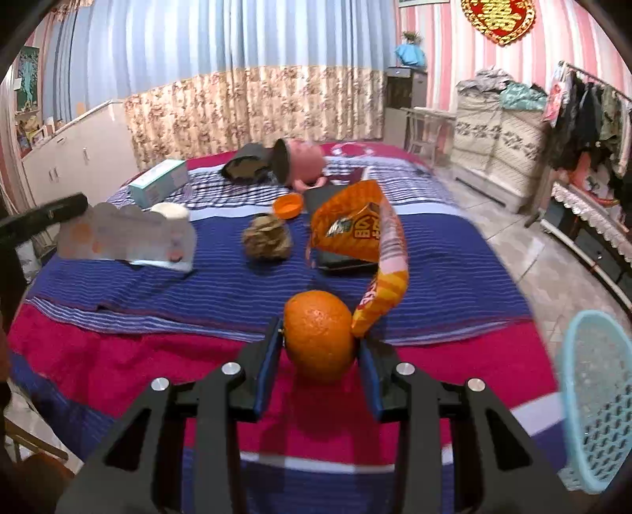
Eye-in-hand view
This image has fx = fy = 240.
**Question:** How far do you reckon the round orange fruit at (318, 334) is from point (504, 146)? Tell me briefly.
**Answer:** They're about 1.98 meters apart.

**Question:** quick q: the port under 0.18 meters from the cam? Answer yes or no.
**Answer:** I can't see the port here.

